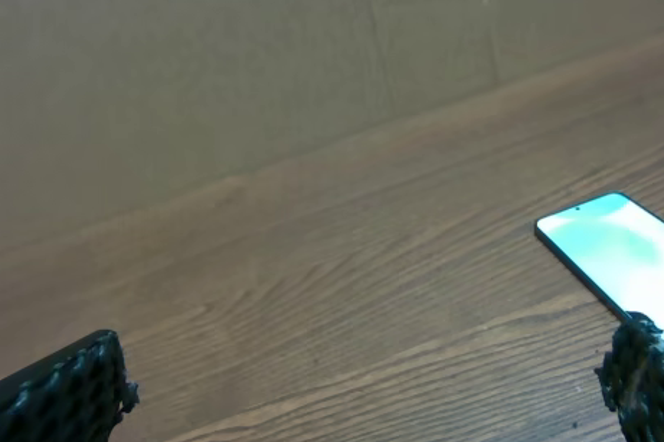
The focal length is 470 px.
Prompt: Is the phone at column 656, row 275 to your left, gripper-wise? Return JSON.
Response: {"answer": false}

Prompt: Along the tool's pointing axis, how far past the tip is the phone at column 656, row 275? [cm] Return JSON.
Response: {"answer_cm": 16.6}

